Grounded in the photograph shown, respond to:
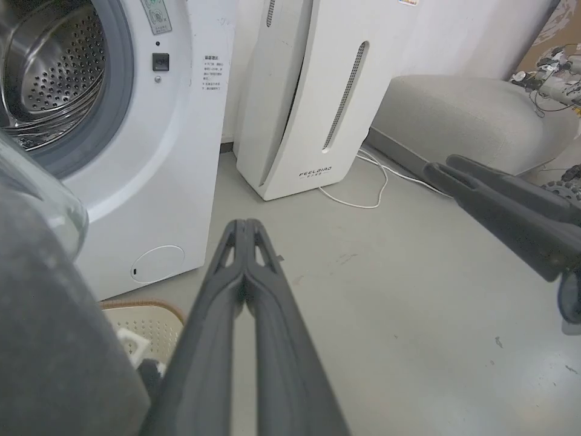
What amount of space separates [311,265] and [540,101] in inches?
53.26

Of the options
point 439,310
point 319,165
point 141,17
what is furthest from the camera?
point 319,165

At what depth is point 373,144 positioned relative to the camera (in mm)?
1446

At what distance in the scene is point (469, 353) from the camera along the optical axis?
29.02 inches

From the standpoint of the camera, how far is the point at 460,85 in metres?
1.357

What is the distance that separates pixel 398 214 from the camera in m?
1.117

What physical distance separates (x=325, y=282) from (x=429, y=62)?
1176mm

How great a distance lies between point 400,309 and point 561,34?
1735 millimetres

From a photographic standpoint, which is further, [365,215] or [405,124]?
[405,124]

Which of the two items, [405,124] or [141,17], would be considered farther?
[405,124]

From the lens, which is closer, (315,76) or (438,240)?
(315,76)

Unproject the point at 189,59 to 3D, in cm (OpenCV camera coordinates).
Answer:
(-13.5, -21.2, 37.4)

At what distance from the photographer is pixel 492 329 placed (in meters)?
0.813

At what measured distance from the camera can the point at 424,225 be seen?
109.6 cm

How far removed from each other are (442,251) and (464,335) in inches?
11.95

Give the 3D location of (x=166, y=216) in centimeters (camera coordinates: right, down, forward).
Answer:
(-22.9, -0.2, 52.3)

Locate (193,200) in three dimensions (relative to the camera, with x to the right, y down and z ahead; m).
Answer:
(-0.181, -0.033, 0.535)

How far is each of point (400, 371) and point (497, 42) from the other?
1.677 meters

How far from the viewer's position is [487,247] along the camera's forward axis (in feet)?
3.570

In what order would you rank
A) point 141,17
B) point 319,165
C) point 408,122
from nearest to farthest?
point 141,17 → point 319,165 → point 408,122

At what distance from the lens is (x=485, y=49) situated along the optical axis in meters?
1.521

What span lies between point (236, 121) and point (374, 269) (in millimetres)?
698

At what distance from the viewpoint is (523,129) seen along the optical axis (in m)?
1.108
